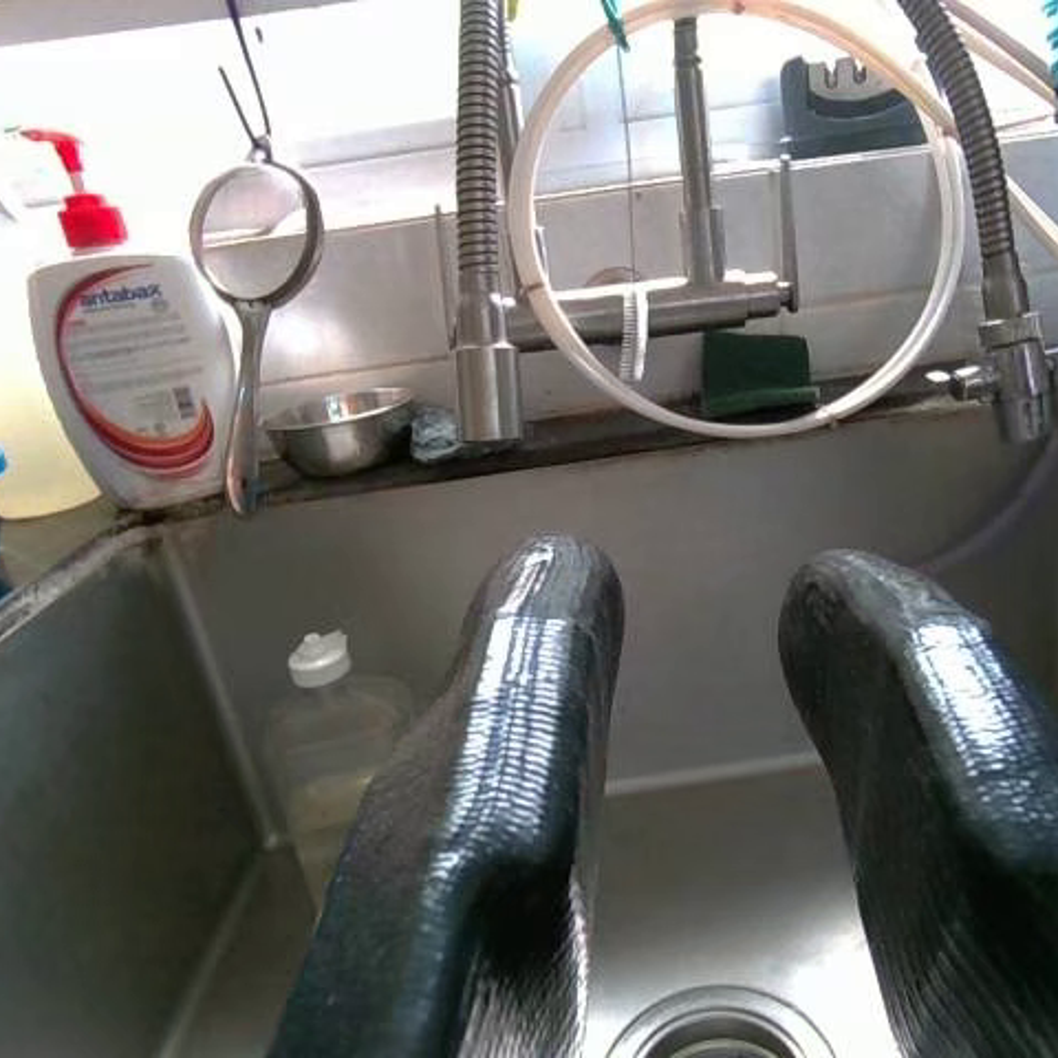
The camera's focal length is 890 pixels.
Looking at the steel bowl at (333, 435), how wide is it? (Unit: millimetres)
~73 mm

